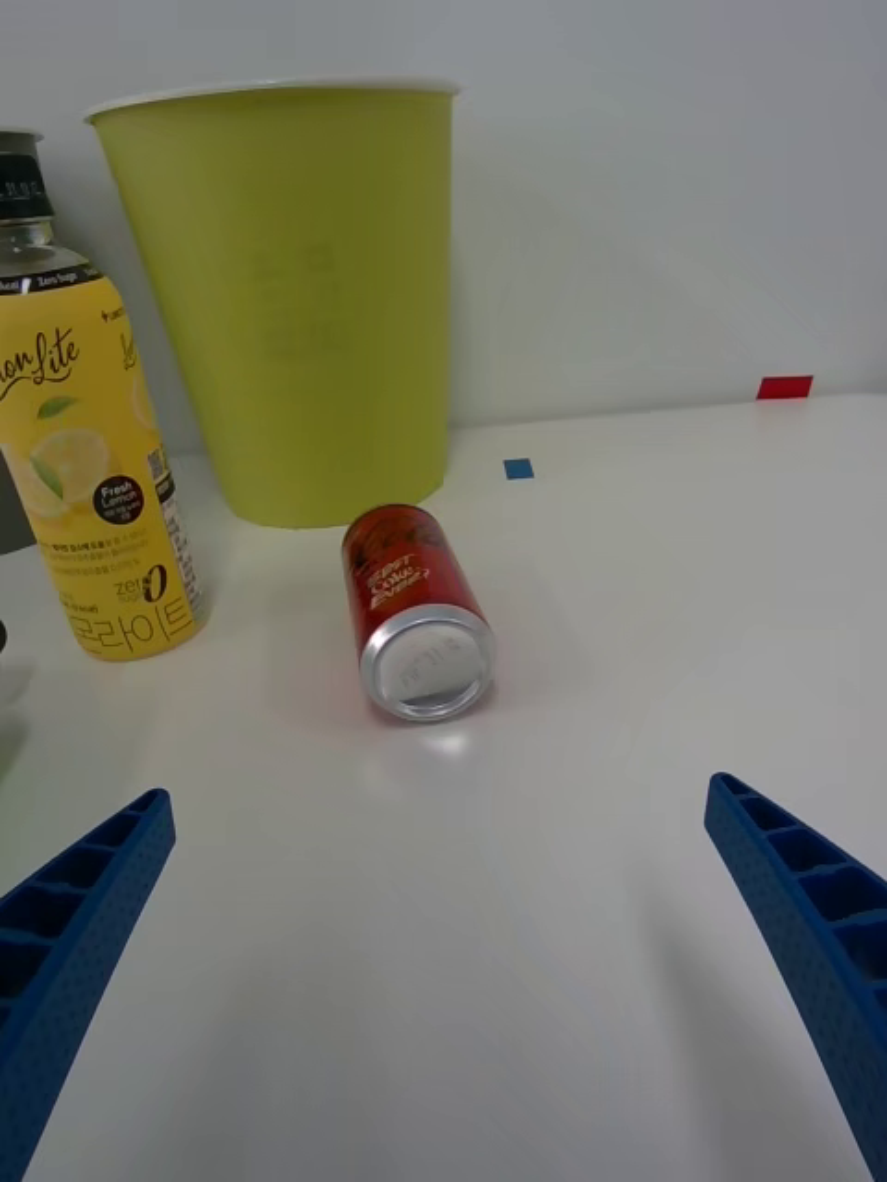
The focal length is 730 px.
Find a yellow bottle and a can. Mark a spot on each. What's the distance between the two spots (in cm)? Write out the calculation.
Yellow bottle: at (78, 429), depth ≈ 28.6 cm
Can: at (420, 634), depth ≈ 26.3 cm
Gap across the image ≈ 15.8 cm
Depth gap = 28.6 - 26.3 = 2.3 cm
Total distance = √(gap across the image² + depth gap²) = √(15.8² + 2.3²) = 16.0 cm
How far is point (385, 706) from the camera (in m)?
0.278
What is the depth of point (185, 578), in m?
0.342
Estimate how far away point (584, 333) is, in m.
0.574
